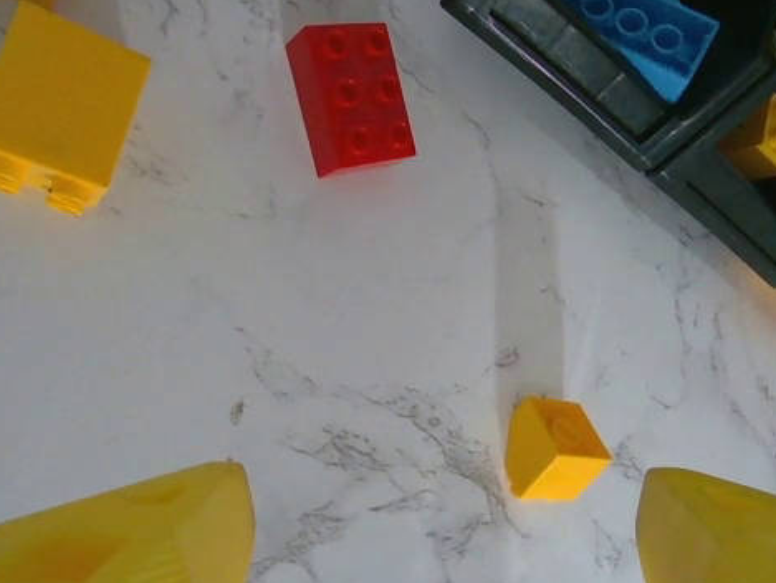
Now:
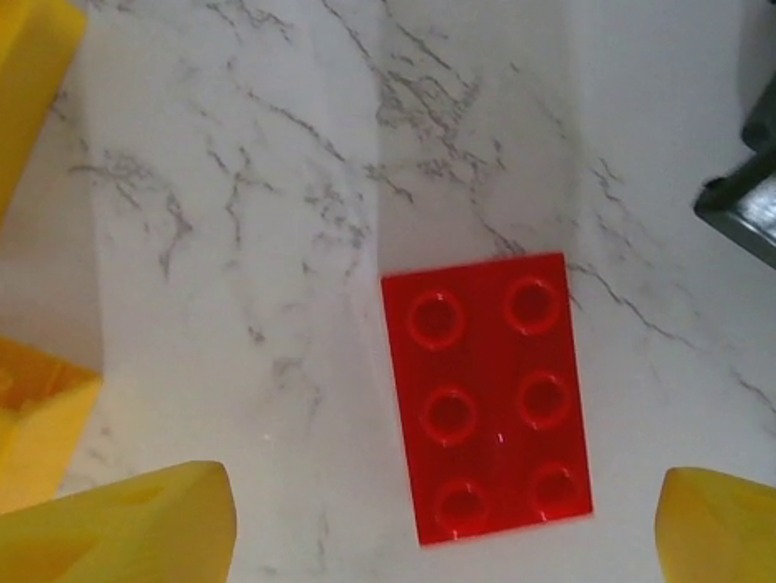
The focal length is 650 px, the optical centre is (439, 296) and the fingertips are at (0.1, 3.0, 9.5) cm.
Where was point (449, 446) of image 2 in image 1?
[350, 107]
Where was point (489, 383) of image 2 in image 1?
[364, 78]
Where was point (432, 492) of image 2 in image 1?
[344, 133]
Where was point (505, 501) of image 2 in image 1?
[378, 139]
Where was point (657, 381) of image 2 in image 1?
[429, 114]
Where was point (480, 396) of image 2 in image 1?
[361, 84]
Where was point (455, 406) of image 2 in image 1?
[350, 88]
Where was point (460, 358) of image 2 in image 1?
[349, 65]
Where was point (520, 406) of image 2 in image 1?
[379, 91]
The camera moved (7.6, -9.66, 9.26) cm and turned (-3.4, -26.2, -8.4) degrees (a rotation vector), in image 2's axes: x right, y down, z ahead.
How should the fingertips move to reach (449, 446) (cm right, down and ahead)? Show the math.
Same point in image 1: (350, 107)
Lens distortion: small
With the camera's turn undone = (350, 107) rotated by (3.4, 26.2, 8.4) degrees = (691, 63)
Shift in y = 63 - 446 = -383 px
Pixels from centre = 63 - 296 = -233 px
Depth = (focal length * move down - pixels from centre * move ahead) / shift = (650 * (-9.66) - (-233) * 9.26) / (-383) = (-6279 - (-2157.58)) / (-383) = -4121.42 / (-383) = 10.8 cm
Right of the camera = (x - centre x) * depth / focal length = (449 - 439) * 10.8 / 650 = 0.2 cm
Down from the camera = (y - centre y) * depth / focal length = (446 - 296) * 10.8 / 650 = 2.5 cm
Offset = (right, down, depth) - fingertips = (0.2, 2.5, 10.8) - (0.1, 3.0, 9.5) = (0.1, -0.5, 1.3) cm
Is that point where the fingertips would close? maybe
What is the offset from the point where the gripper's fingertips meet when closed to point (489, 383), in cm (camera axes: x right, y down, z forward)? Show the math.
Same point in image 1: (364, 78)
Lens distortion: small
With the camera's turn undone = (364, 78) rotated by (3.4, 26.2, 8.4) degrees = (712, 31)
Shift in y = 31 - 383 = -352 px
Pixels from centre = 31 - 296 = -265 px
Depth = (focal length * move down - pixels from centre * move ahead) / shift = (650 * (-9.66) - (-265) * 9.26) / (-352) = (-6279 - (-2453.9)) / (-352) = -3825.1 / (-352) = 10.9 cm
Right of the camera = (x - centre x) * depth / focal length = (489 - 439) * 10.9 / 650 = 0.8 cm
Down from the camera = (y - centre y) * depth / focal length = (383 - 296) * 10.9 / 650 = 1.5 cm
Offset = (right, down, depth) - fingertips = (0.8, 1.5, 10.9) - (0.1, 3.0, 9.5) = (0.7, -1.5, 1.4) cm
Is that point where the fingertips would close? no
